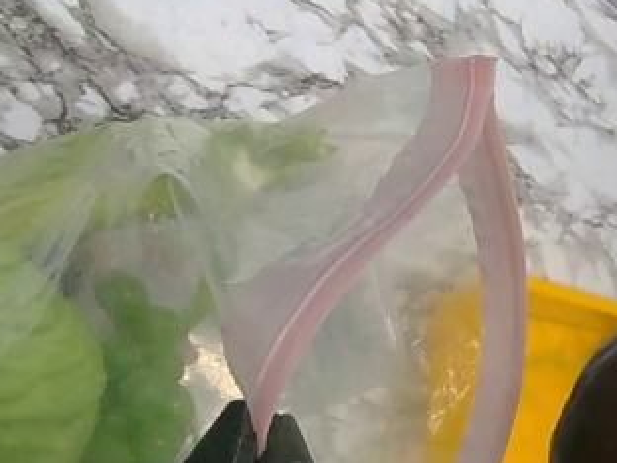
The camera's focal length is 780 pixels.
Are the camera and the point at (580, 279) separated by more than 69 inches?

No.

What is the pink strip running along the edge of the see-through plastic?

The bag's zip seal

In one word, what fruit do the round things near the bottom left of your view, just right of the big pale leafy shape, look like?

Grapes

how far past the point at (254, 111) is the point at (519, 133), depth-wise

It's 7.0 inches deeper.

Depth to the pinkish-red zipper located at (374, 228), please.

6.5 inches, roughly.

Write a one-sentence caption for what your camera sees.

An open clear zip bag with a pink seal lies on a marbled surface with green produce around it.

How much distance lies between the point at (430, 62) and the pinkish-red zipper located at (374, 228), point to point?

Around 19.9 inches, point to point.

